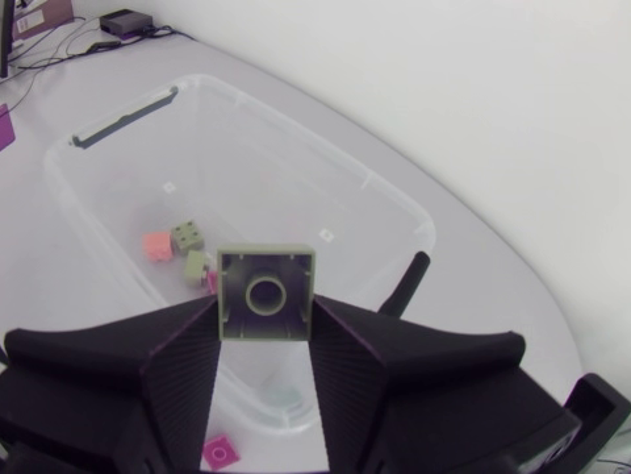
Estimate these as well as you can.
The scene depth at the pale green duplo brick at pixel x=266, y=292 is 0.097 meters.
The scene depth at the spot at x=267, y=152 is 0.273 meters.
The scene depth at the spot at x=326, y=58 is 0.529 meters.
The scene depth at the spot at x=322, y=29 is 0.487 meters.
